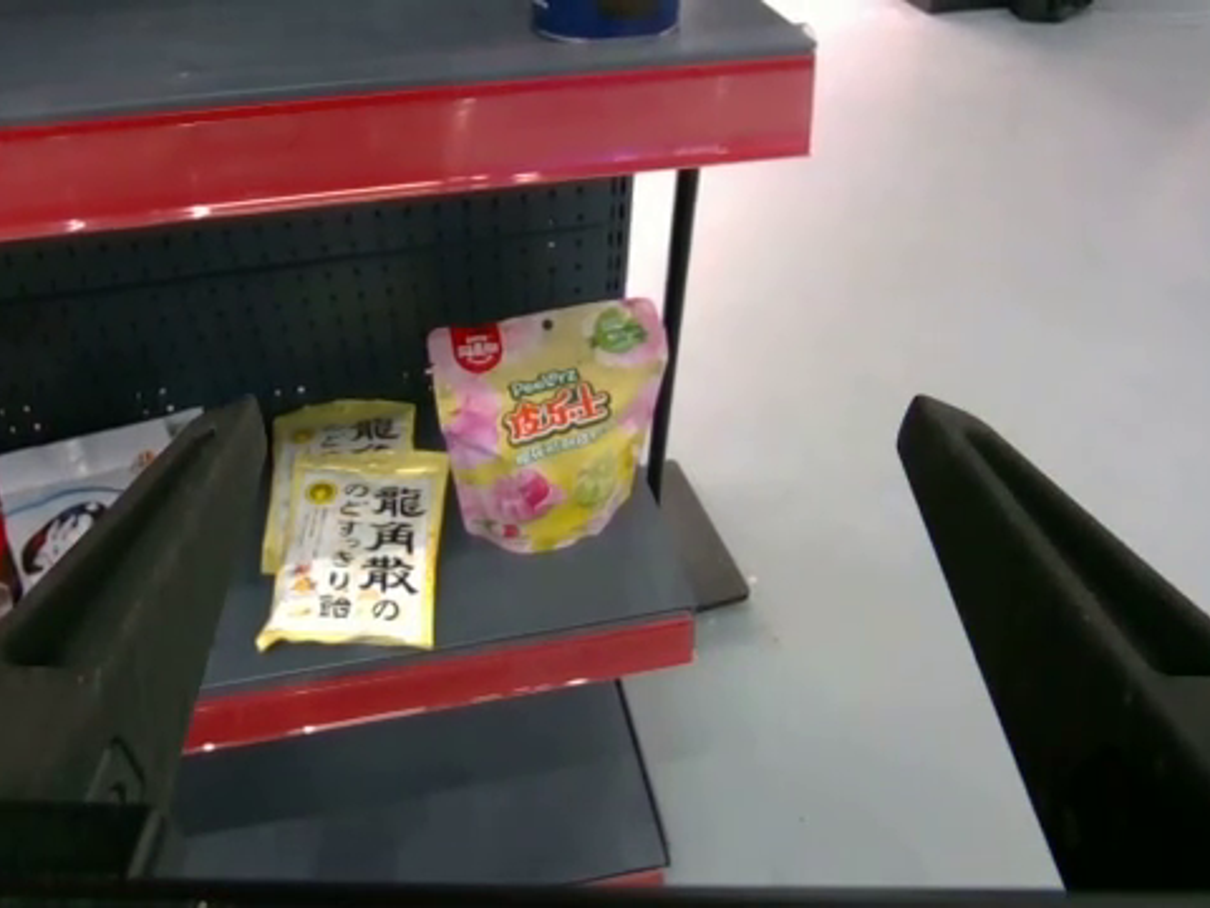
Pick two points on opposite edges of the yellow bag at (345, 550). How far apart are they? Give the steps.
Actual size ≈ 12.4 cm
Edge pixels: (284, 545), (437, 559)
Size in the image = √((437 − 284)² + (559 − 545)²) = 154 px
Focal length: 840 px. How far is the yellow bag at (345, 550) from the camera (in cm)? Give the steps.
Distance from the camera = focal length × actual size ÷ size in the image = 840 × 12.4 ÷ 154 = 67.6 cm
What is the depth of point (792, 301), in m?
1.779
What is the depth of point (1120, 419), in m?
1.581
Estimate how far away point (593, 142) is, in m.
0.340
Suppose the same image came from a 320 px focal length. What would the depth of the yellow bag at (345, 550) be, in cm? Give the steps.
Distance from the camera = focal length × actual size ÷ size in the image = 320 × 12.4 ÷ 154 = 25.8 cm
